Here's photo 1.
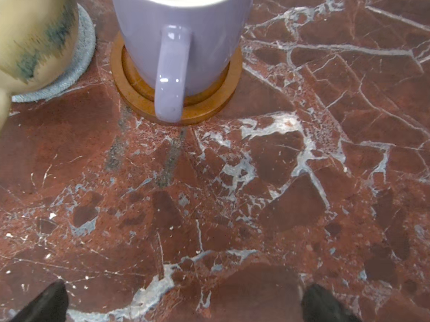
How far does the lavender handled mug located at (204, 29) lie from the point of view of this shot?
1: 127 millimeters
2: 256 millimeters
1

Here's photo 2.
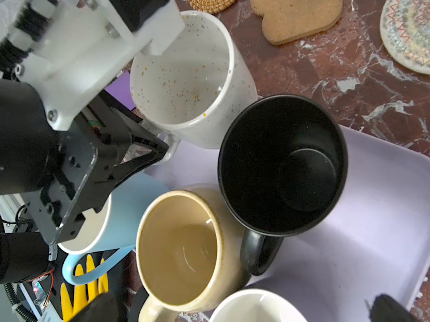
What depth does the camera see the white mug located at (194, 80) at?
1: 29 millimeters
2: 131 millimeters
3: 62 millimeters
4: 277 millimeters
4

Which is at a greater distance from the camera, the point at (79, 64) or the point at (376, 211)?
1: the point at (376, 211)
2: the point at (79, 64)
1

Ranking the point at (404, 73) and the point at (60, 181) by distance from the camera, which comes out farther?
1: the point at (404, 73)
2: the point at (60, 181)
1

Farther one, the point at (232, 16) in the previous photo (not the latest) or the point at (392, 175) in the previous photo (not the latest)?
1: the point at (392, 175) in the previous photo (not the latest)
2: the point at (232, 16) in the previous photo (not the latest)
1

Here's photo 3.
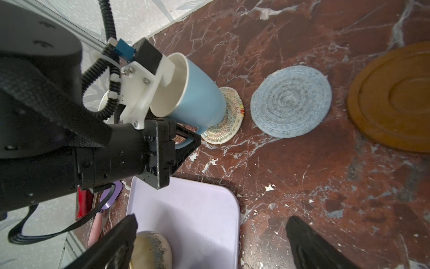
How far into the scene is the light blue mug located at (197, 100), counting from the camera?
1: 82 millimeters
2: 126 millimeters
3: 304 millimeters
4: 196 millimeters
4

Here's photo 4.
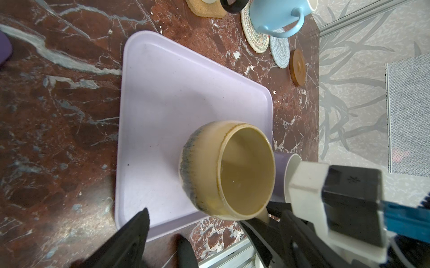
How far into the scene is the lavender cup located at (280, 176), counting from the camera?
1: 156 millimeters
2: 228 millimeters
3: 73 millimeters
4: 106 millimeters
2

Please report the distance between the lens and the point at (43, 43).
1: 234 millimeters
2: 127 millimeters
2

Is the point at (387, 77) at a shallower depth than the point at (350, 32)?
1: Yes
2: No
1

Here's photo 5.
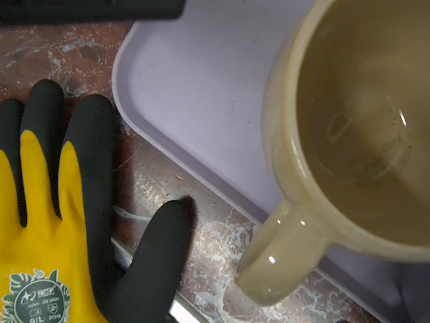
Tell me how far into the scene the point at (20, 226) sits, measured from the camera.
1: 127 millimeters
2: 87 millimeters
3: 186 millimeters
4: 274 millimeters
3

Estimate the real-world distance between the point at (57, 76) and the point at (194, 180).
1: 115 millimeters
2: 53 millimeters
1

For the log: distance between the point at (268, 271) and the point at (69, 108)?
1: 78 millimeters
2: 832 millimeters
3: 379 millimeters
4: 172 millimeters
4

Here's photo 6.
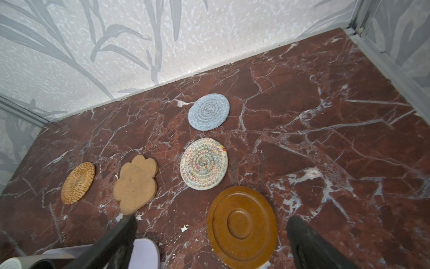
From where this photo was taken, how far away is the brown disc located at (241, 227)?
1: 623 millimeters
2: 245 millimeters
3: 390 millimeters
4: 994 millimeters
2

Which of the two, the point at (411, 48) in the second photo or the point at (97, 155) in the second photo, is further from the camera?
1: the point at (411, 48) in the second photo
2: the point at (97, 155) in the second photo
1

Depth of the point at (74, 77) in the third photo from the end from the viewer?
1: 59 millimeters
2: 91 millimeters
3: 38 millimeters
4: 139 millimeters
4

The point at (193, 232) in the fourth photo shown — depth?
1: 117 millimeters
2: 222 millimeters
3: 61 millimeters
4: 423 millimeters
2

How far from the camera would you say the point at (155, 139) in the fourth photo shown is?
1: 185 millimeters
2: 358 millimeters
1

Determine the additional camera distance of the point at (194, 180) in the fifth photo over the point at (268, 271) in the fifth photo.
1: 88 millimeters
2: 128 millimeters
1

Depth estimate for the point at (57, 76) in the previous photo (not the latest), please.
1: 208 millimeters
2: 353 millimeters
1

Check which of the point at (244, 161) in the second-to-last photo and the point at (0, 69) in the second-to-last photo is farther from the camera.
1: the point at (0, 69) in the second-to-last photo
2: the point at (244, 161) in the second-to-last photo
1

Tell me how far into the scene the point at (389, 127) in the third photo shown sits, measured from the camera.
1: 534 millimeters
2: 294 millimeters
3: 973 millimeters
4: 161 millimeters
4

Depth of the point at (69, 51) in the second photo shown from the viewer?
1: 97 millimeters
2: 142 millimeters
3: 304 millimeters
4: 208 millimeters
2

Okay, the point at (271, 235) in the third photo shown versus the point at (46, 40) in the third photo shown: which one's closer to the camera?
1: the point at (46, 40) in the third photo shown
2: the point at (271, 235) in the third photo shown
1

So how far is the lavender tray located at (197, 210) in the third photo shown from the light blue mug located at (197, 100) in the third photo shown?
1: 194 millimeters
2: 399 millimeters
1

